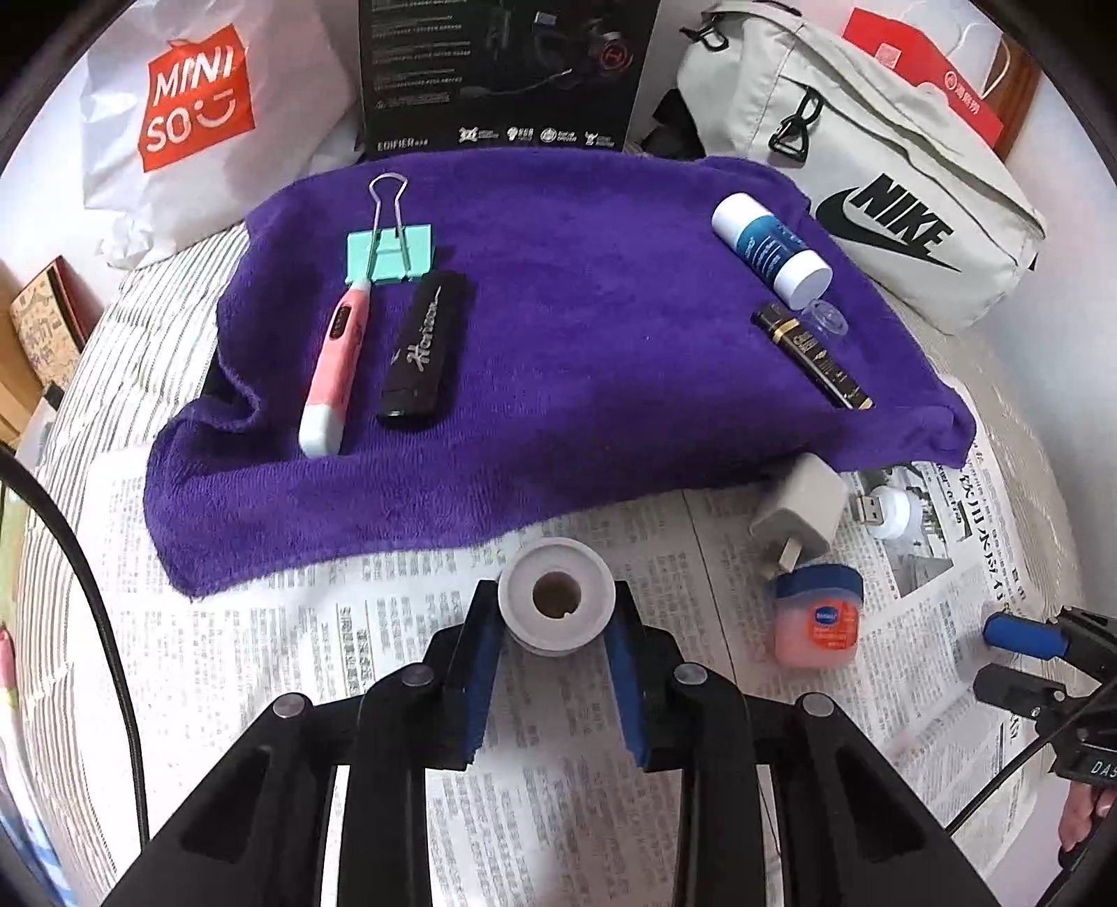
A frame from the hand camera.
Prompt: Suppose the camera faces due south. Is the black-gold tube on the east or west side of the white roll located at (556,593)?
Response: West.

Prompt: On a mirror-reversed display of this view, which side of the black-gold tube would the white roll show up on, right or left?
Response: Right.

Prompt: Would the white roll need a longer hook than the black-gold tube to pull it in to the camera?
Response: No.

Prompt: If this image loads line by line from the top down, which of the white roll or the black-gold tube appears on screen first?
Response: The black-gold tube.

